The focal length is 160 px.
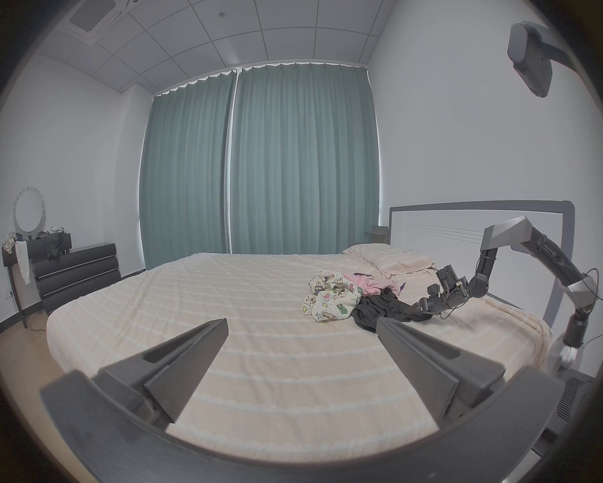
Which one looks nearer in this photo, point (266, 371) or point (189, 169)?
point (266, 371)

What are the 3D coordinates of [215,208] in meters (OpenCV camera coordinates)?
(-1.037, -0.395, 1.822)

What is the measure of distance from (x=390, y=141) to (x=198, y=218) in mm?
2404

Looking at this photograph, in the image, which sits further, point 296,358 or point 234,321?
point 234,321

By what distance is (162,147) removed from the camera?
5.538ft

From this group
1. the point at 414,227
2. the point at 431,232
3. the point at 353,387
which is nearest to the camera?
the point at 353,387

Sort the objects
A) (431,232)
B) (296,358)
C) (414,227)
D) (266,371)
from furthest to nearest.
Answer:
1. (414,227)
2. (431,232)
3. (296,358)
4. (266,371)

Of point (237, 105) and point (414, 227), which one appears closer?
point (414, 227)

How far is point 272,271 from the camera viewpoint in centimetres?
106.1

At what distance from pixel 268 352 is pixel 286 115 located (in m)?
2.21

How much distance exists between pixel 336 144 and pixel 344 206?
0.74 m

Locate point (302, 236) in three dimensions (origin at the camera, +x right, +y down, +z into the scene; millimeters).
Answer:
(18, -56, 1871)

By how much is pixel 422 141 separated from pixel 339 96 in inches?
52.32

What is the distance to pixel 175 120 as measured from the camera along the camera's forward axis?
1.62 metres

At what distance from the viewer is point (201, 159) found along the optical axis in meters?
1.73

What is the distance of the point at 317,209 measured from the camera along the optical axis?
71.88 inches

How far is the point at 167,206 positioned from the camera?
1830 millimetres

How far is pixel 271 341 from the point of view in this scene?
0.42 meters

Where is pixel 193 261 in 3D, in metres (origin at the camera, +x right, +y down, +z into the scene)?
(-0.911, 0.174, 1.225)

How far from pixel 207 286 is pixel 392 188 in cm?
176.8

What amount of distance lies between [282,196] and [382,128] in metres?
1.41

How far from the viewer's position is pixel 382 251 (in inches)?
46.04

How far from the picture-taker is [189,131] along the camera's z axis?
5.461ft
